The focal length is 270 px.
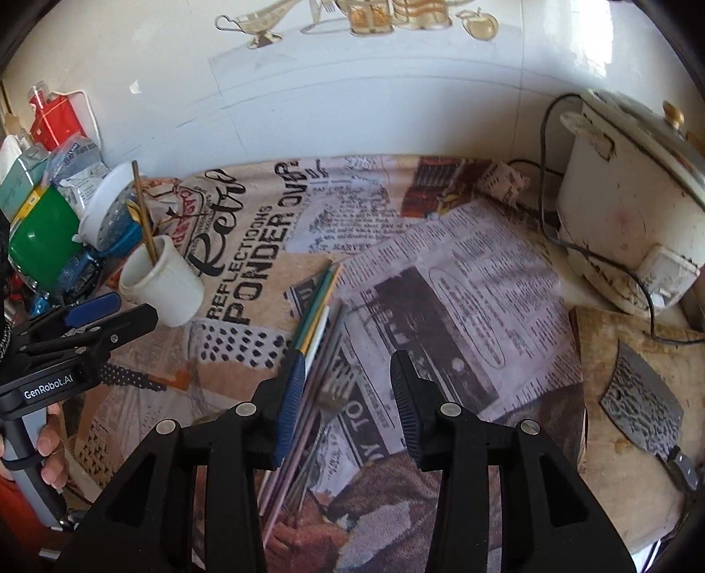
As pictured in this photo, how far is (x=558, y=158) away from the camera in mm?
293

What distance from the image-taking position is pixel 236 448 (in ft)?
0.198

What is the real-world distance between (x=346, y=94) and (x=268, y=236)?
0.239 meters

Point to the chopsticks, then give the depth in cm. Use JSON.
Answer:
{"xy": [317, 304], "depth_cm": 29.6}

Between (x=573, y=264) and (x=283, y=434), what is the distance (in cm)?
37.3

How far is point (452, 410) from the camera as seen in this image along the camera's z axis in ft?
0.248

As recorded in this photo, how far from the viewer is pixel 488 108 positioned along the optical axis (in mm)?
277

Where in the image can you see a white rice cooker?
(617, 221)

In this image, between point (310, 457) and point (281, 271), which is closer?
point (310, 457)

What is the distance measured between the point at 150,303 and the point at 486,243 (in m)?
0.423

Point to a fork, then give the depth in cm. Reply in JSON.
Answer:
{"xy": [335, 392], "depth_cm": 24.1}

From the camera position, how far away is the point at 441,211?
356 mm

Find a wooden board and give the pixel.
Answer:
(626, 476)

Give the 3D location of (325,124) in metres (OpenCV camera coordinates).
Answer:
(-0.029, -0.252, 0.356)

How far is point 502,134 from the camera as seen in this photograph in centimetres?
30.2

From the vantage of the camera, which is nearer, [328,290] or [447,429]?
[447,429]

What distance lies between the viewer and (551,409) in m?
0.185

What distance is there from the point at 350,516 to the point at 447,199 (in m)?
0.408

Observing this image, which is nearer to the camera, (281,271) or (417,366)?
(417,366)

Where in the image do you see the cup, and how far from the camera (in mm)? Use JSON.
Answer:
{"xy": [163, 282], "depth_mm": 263}

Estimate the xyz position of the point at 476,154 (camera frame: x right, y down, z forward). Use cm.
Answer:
(20.0, -20.8, 34.3)

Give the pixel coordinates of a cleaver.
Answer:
(639, 401)

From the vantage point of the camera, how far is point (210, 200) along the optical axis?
1.573 ft
